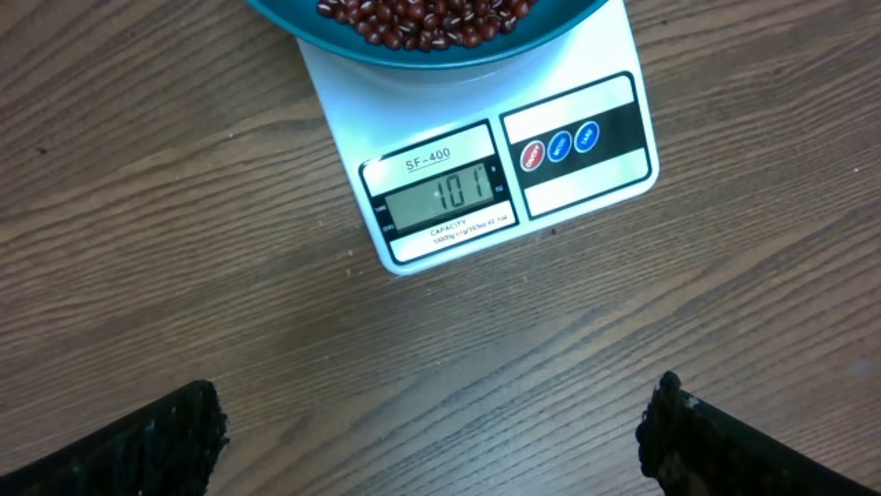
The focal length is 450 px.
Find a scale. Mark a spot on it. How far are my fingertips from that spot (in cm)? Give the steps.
Where the fingertips would meet: pixel (438, 407), depth ≈ 9.5 cm
Scale: pixel (490, 149), depth ≈ 22.2 cm
Forward = object depth − fingertip depth = 22.2 − 9.5 = 12.7 cm
Right of the fingertips ≈ 2.5 cm
Down from the fingertips ≈ -8.3 cm
Distance = √(forward² + right² + down²) = √(12.7² + 2.5² + (-8.3)²) = 15.4 cm
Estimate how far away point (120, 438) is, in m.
0.068
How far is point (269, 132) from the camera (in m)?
0.236
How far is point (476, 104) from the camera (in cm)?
21.6
